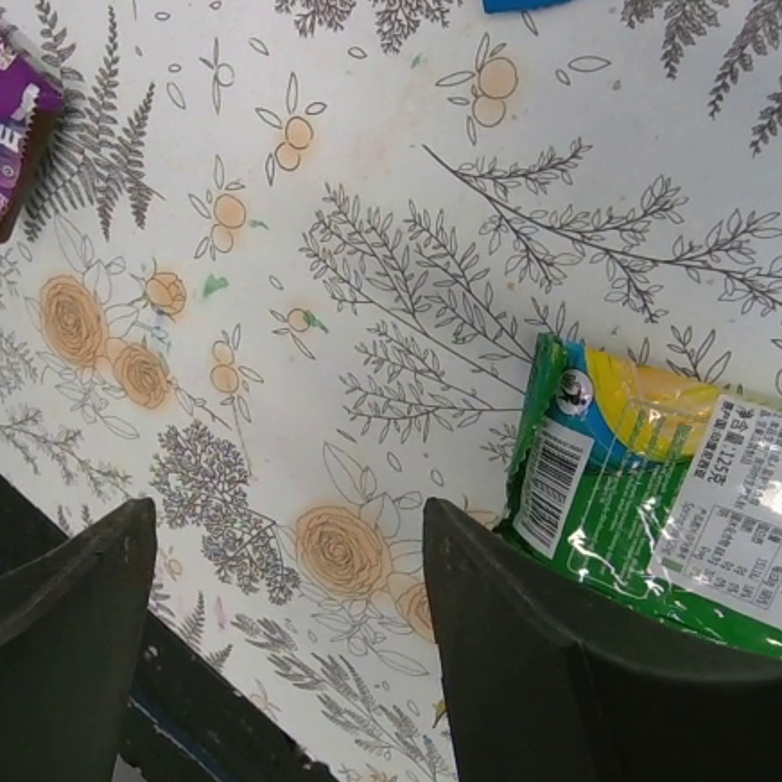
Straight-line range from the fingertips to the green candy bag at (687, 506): 101 millimeters.
